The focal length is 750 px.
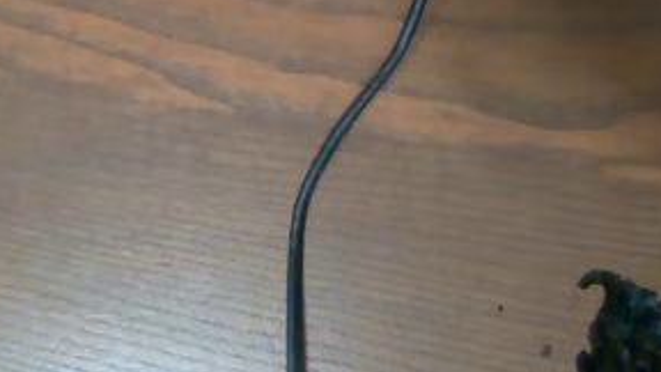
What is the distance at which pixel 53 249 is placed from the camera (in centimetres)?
30.0

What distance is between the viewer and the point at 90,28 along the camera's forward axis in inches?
11.96

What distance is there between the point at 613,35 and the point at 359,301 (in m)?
0.137

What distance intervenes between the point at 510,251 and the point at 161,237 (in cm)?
13.2

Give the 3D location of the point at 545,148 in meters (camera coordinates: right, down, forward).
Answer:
(0.077, -0.015, 0.294)

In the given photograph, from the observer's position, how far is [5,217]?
0.988 ft

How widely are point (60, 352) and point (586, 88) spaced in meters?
0.228

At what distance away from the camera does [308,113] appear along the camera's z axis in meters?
0.298

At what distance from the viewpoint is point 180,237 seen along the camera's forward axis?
0.298 meters

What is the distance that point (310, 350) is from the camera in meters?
0.293

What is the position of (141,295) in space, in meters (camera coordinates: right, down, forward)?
(-0.076, 0.044, 0.297)

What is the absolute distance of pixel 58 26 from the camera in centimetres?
30.4

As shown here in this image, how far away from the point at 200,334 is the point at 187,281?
2.1 cm

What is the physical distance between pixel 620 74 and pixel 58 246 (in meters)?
0.228

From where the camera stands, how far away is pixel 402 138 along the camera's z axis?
296mm

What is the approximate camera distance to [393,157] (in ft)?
0.971

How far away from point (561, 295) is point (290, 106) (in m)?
0.119

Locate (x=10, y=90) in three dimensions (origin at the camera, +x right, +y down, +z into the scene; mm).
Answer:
(-139, -41, 304)
